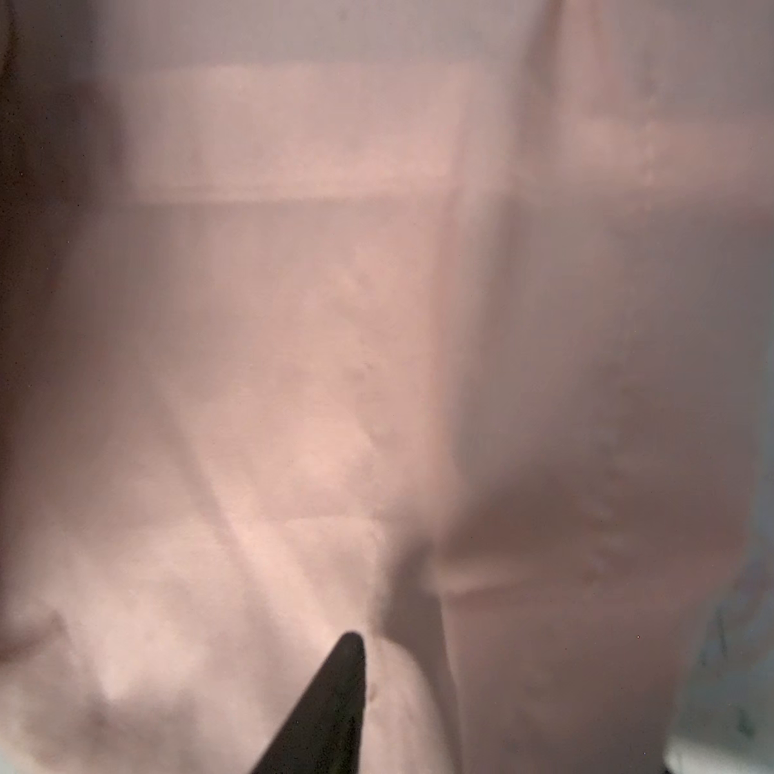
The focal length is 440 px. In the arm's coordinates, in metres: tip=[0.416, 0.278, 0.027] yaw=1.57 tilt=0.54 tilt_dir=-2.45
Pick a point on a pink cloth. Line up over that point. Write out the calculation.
Pink cloth: at (288, 336)
Going straight down, the gripper lands at: (449, 633)
Gap right in the image ≈ -0.035 m
Gap up in the image ≈ 0.063 m
Image right, in the arm's axes = (cos(yaw), sin(yaw)) = (cos(1.57), sin(1.57)) = (0.001, 1.000)
Image up, in the arm's axes = (-sin(yaw), cos(yaw)) = (-1.000, 0.001)
Move = gap right * image right + gap up * image up = -0.035 * (0.001, 1.000) + 0.063 * (-1.000, 0.001) = (-0.063, -0.035) m
Target = tip + move = (0.416, 0.278) + (-0.063, -0.035) = (0.353, 0.243) m
Distance to move = sqrt((-0.063)^2 + (-0.035)^2) = 0.072 m
Lined up already (within 0.02 m)? 0.072 >= 0.02, so no
